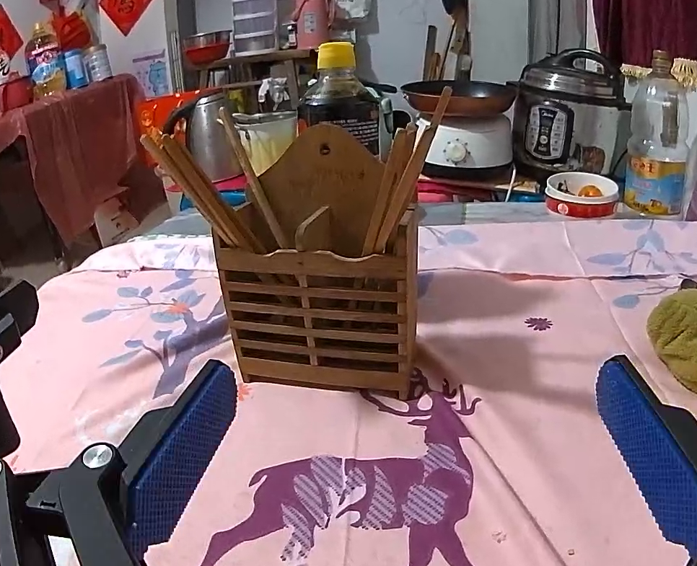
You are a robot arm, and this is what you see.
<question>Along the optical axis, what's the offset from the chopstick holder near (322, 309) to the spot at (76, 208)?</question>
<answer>52.2 inches</answer>
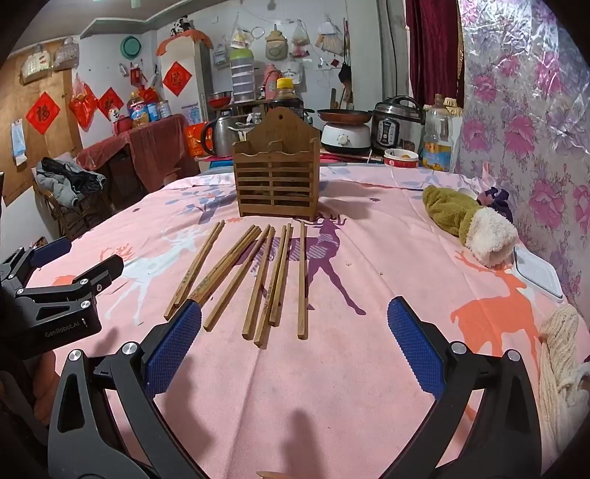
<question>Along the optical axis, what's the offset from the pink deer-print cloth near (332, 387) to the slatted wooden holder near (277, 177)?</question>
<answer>9.2 inches</answer>
